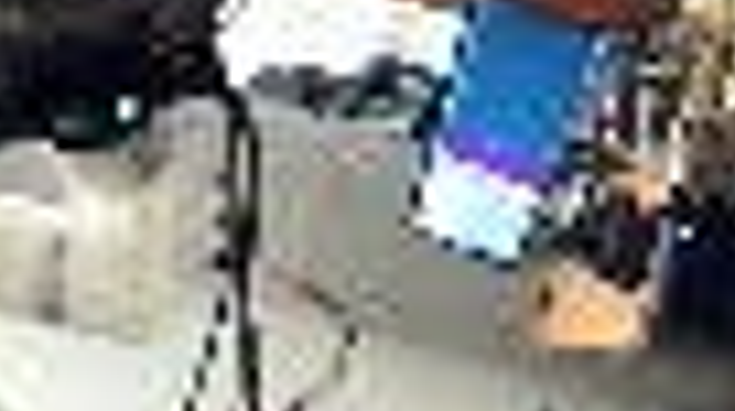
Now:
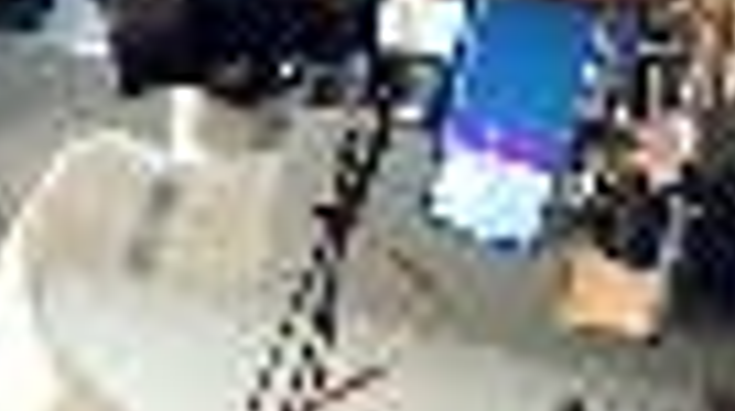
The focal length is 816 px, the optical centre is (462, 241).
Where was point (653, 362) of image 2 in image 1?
[638, 381]
